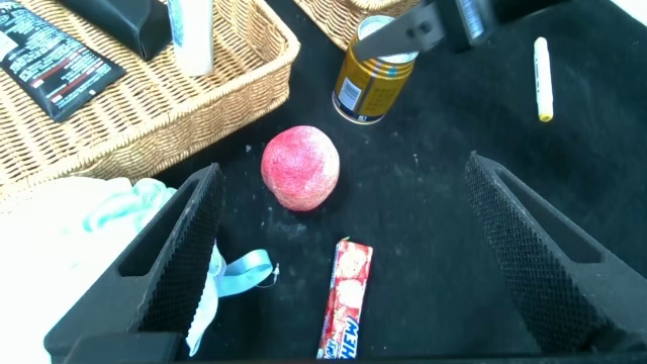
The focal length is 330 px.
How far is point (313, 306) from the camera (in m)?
0.271
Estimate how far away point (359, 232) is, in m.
0.307
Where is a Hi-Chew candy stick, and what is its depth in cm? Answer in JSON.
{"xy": [347, 297], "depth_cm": 26.0}
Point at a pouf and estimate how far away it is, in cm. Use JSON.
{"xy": [61, 211], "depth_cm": 17.8}
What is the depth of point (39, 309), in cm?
15.8
